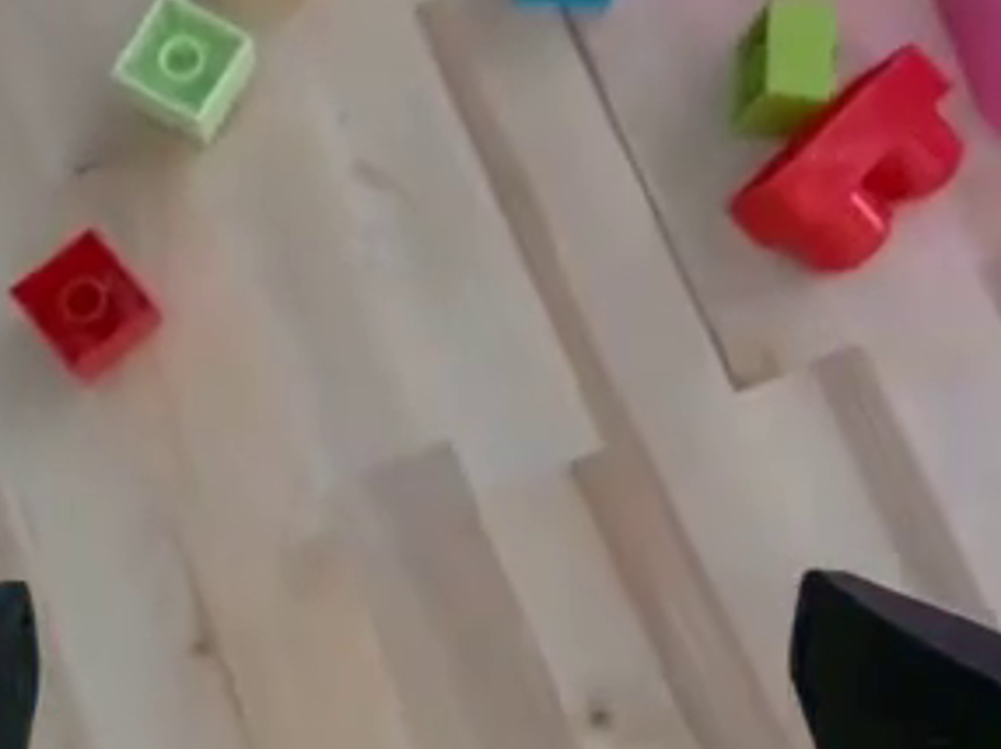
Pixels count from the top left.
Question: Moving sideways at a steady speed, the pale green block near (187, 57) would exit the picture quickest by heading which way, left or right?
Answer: left

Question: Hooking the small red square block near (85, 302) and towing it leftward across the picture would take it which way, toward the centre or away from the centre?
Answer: away from the centre

